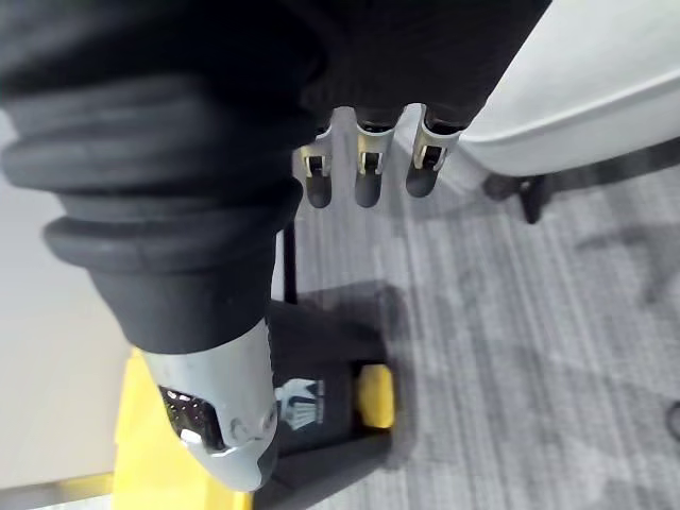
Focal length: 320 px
> Going by depth from the camera, is the can seen at column 320, row 404 the nearer one relative to the spot at column 625, row 131? Return a boolean.
False
> Estimate the camera's range to the spot at column 596, row 319. Answer in cm. Number only.
49.0
> So which is further, the spot at column 242, row 458 or the spot at column 285, row 409?
spot at column 285, row 409
> Guess how far the spot at column 588, row 317 is from the lens. Answer in cm. Number only.
49.7
